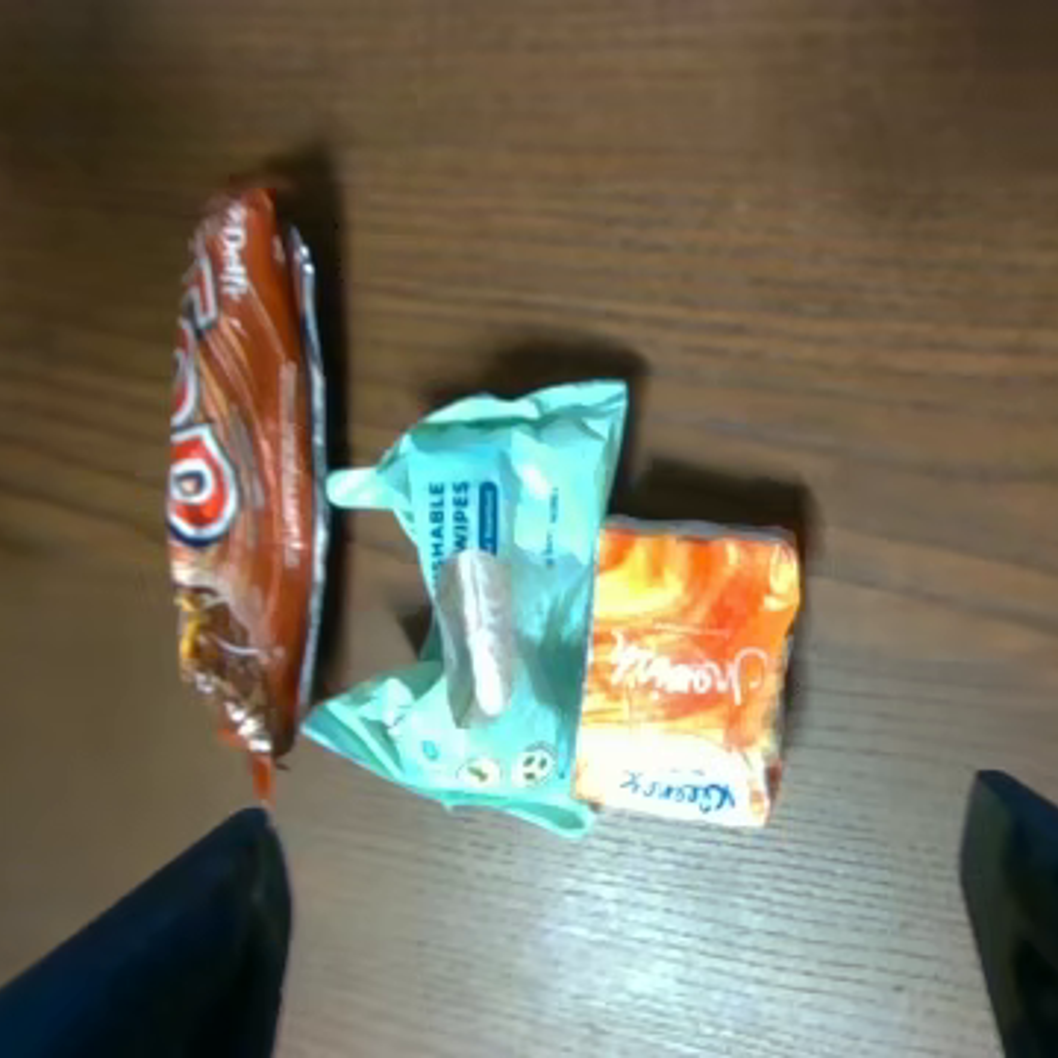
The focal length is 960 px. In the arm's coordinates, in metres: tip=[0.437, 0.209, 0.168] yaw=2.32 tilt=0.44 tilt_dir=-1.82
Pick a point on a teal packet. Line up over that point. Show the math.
Teal packet: pixel (492, 483)
Going straight down, the gripper lands at: (745, 632)
Offset right in the image ~ -0.062 m
Offset up in the image ~ 0.036 m
Image right, in the arm's axes = (cos(yaw), sin(yaw)) = (cos(2.32), sin(2.32)) = (-0.681, 0.732)
Image up, in the arm's axes = (-sin(yaw), cos(yaw)) = (-0.732, -0.681)
Move = offset right * image right + offset up * image up = -0.062 * (-0.681, 0.732) + 0.036 * (-0.732, -0.681) = (0.016, -0.070) m
Target = tip + move = (0.437, 0.209) + (0.016, -0.070) = (0.453, 0.139) m
Distance to move = sqrt(0.016**2 + (-0.070)**2) = 0.072 m
Lined up already (within 0.02 m)? 0.072 >= 0.02, so no
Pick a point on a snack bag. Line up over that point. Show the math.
Snack bag: pixel (700, 583)
Going straight down, the gripper lands at: (745, 632)
Offset right in the image ~ -0.011 m
Offset up in the image ~ 0.013 m
Image right, in the arm's axes = (cos(yaw), sin(yaw)) = (cos(2.32), sin(2.32)) = (-0.681, 0.732)
Image up, in the arm's axes = (-sin(yaw), cos(yaw)) = (-0.732, -0.681)
Move = offset right * image right + offset up * image up = -0.011 * (-0.681, 0.732) + 0.013 * (-0.732, -0.681) = (-0.002, -0.017) m
Target = tip + move = (0.437, 0.209) + (-0.002, -0.017) = (0.435, 0.192) m
Distance to move = sqrt((-0.002)**2 + (-0.017)**2) = 0.017 m
Lined up already (within 0.02 m)? 0.017 < 0.02, so yes
